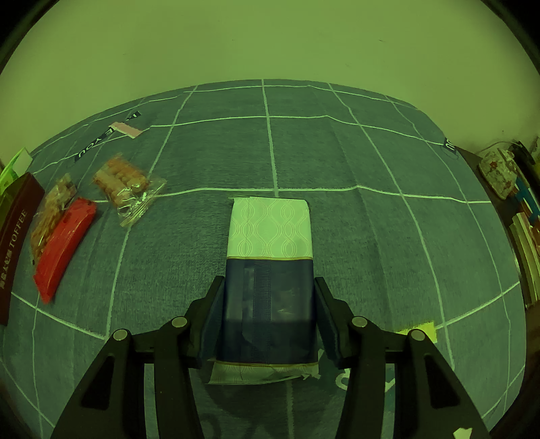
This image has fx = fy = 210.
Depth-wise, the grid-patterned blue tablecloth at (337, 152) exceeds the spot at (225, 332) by 0.102 m.
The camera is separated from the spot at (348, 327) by 0.072 m.
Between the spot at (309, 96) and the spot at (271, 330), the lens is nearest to the spot at (271, 330).
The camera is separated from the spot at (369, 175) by 0.182 m.
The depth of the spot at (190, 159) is 0.190 m.
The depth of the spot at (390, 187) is 0.175 m.
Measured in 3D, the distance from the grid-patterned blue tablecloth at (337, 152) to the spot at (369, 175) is 0.042 m.
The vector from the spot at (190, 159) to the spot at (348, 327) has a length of 0.194 m.
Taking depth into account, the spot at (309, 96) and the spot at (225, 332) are 0.328 m apart.
